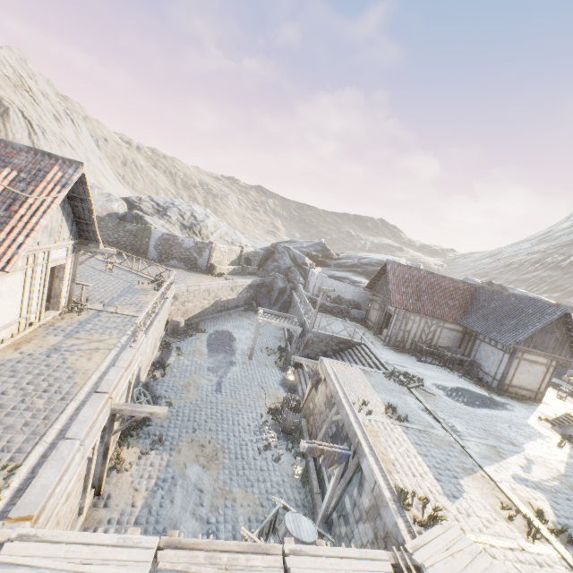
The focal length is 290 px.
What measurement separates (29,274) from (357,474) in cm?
1225

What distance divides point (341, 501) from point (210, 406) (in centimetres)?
746

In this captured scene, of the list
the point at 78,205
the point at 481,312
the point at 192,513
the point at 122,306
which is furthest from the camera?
the point at 481,312

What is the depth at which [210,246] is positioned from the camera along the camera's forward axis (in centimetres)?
2864

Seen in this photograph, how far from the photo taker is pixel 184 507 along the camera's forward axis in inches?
350

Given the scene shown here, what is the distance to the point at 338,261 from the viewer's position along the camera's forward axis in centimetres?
4184

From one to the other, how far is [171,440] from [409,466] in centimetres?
870

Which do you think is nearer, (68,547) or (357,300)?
(68,547)

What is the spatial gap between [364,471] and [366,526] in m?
1.24

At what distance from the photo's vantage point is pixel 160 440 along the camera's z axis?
36.0 ft

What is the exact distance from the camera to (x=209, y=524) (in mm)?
8609

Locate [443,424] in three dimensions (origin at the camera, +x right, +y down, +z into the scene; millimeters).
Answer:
(6307, 5552, 11500)

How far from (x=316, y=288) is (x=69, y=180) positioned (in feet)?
68.0

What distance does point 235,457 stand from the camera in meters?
11.3

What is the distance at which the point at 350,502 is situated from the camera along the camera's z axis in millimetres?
8578

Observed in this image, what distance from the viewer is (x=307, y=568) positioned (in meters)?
4.86

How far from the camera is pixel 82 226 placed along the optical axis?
11438mm

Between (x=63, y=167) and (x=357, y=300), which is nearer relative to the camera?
(x=63, y=167)

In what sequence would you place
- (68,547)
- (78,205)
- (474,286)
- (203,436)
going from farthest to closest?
(474,286) > (203,436) > (78,205) > (68,547)

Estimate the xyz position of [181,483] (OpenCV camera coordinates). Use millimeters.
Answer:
(-3534, 6632, 9625)

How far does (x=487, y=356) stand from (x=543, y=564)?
14360 millimetres

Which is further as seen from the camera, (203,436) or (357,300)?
(357,300)

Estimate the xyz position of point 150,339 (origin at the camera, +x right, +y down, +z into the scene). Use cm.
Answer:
(-671, 264, 1417)
